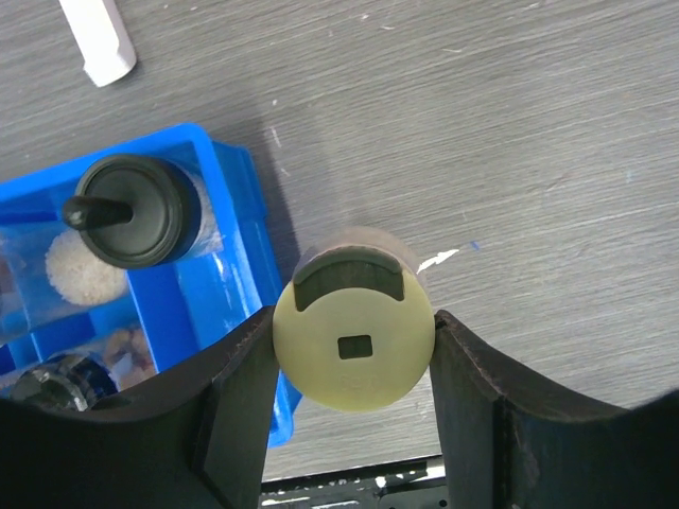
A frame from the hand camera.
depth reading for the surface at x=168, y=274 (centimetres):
35.2
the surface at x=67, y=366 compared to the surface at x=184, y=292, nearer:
surface at x=67, y=366
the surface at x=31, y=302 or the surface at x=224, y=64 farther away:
surface at x=224, y=64
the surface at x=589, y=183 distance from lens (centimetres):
31.1
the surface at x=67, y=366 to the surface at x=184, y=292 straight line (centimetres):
10.6
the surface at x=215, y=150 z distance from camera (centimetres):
29.0
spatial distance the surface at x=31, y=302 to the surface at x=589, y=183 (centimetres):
35.2
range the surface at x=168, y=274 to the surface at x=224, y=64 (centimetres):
16.2
